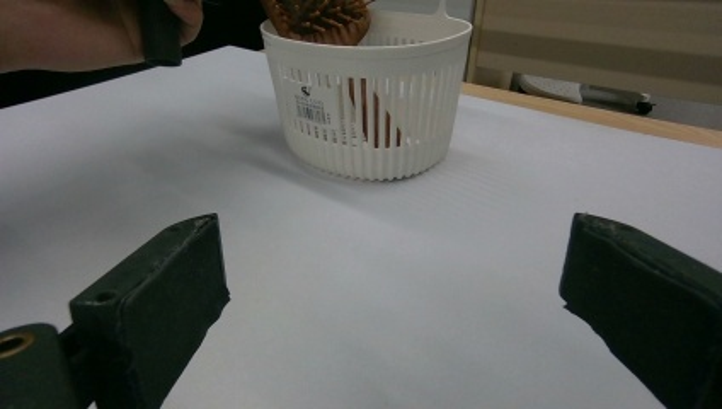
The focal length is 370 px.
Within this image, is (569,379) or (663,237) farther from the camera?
(663,237)

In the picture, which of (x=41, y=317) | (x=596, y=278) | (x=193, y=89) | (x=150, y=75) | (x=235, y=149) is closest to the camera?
(x=596, y=278)

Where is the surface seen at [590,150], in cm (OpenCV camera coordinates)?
(19.9, -4.6, 31.9)

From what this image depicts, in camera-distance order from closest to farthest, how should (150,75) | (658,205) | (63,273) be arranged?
(63,273) → (658,205) → (150,75)

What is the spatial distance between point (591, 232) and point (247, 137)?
327 millimetres

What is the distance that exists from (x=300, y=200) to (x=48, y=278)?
0.158 meters

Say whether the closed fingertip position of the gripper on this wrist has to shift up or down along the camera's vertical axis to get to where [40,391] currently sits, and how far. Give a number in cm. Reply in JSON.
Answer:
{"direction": "down", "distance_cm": 1.7}

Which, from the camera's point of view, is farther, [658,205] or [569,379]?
[658,205]

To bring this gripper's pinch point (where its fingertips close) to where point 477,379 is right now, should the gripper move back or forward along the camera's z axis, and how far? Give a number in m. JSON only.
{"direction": "forward", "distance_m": 0.050}

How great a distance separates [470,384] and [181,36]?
29.1 cm

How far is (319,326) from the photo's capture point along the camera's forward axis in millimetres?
187

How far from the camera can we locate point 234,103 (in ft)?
1.411

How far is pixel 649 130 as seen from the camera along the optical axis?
0.380 meters

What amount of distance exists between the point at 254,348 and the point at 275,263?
0.185 ft

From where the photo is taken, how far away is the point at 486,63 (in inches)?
56.34

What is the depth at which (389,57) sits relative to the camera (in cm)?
22.6

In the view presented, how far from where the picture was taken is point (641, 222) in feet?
0.793

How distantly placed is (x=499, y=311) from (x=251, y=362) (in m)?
0.126

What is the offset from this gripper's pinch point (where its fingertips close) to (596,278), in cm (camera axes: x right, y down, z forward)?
(4.3, 1.0, -3.3)

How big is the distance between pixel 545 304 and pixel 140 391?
0.621 feet

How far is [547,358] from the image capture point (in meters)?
0.169

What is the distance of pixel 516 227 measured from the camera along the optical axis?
242 millimetres

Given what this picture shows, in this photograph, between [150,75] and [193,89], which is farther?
[150,75]

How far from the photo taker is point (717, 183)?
0.901ft

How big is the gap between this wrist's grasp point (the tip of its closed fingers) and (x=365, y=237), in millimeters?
128

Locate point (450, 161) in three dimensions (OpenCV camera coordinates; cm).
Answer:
(7.6, -3.6, 31.2)

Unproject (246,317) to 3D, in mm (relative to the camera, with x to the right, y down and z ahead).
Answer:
(-59, 59, 192)
